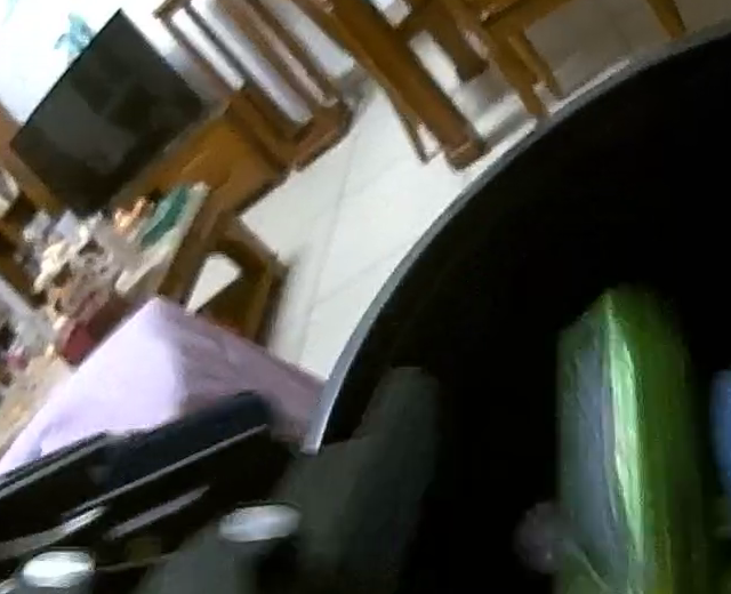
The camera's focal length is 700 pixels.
Operator: Please report the distance between the lens and the surface at [570, 75]. Report lengths in m. Digits only.
Robot: 2.05
Operator: In this picture, how far from the camera is the surface at [9, 259]? Report lengths in m. Digits only.
Robot: 4.32
Operator: Where along the depth axis is the surface at [91, 241], counting from the camera? Report lengths in m. Digits only.
Robot: 2.47
Operator: Tell me the distance from the camera to the surface at [430, 112]. Report lengths in m. Digits only.
Robot: 2.08
